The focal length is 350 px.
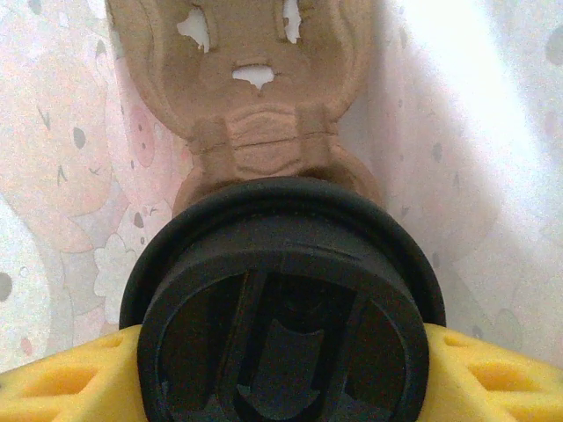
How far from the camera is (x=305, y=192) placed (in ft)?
0.273

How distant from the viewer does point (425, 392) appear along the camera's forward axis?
0.082 meters

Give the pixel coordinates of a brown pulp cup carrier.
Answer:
(255,88)

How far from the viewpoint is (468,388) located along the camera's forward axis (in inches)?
2.51

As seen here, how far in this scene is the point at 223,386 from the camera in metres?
0.078

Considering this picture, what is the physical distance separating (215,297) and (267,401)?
0.028 m

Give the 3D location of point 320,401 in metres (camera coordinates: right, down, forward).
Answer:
(0.009, 0.043, 0.079)

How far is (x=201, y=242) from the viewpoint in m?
0.081

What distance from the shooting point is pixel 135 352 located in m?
0.078

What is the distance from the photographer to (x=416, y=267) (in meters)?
0.089

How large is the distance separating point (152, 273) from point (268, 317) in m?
0.035

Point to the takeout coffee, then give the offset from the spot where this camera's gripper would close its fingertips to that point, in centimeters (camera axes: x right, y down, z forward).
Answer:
[281,308], offset (-0.1, -1.6, -2.0)

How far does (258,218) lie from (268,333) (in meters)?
0.026

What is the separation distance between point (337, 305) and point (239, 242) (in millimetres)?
24

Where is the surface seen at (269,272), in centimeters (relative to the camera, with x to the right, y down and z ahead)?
(-0.2, 1.2, 7.1)

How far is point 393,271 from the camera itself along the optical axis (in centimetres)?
8.2
